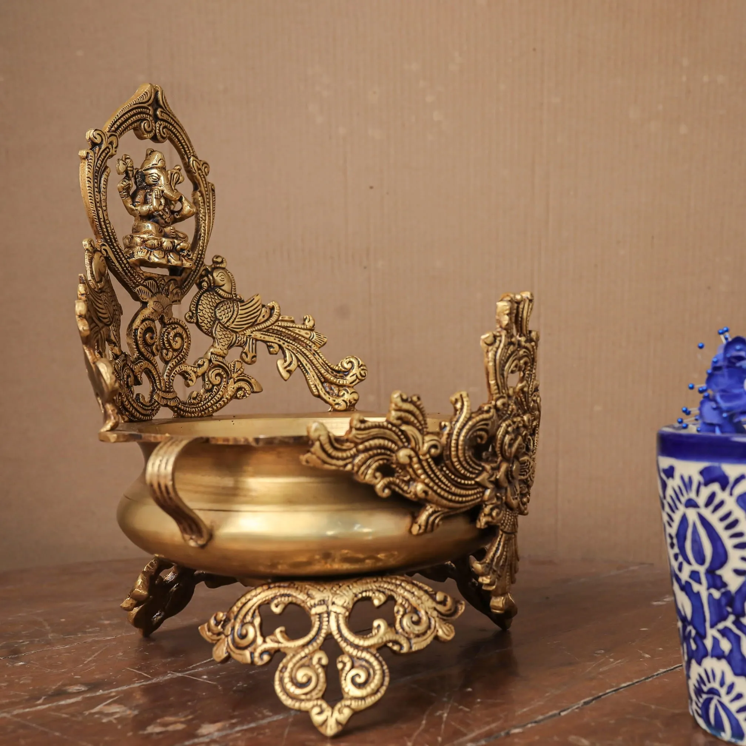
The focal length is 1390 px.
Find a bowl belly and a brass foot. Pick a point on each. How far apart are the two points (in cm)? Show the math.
Bowl belly: pixel (287, 518), depth ≈ 87.2 cm
Brass foot: pixel (333, 622), depth ≈ 87.3 cm
Gap across the image ≈ 7.1 cm
Depth gap = 87.3 - 87.2 = 0.1 cm
Distance = √(gap across the image² + depth gap²) = √(7.1² + 0.1²) = 7.1 cm
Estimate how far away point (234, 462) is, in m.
0.893
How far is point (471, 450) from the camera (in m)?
0.893
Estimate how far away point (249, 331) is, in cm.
113.7
